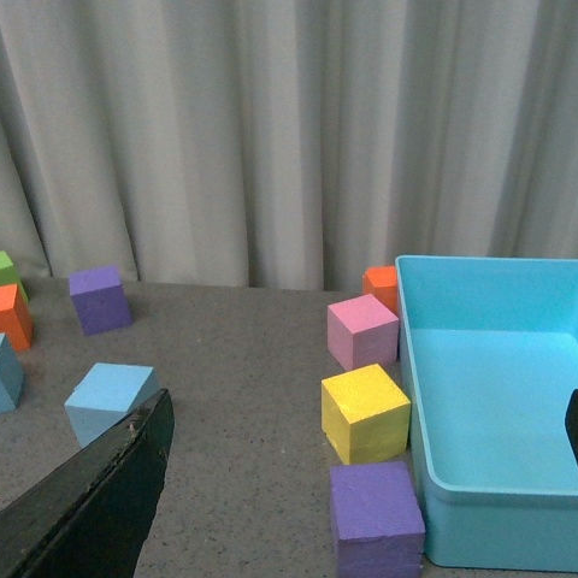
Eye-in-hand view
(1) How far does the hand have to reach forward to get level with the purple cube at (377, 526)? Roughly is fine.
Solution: Roughly 5 in
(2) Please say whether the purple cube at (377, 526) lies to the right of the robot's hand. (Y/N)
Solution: Y
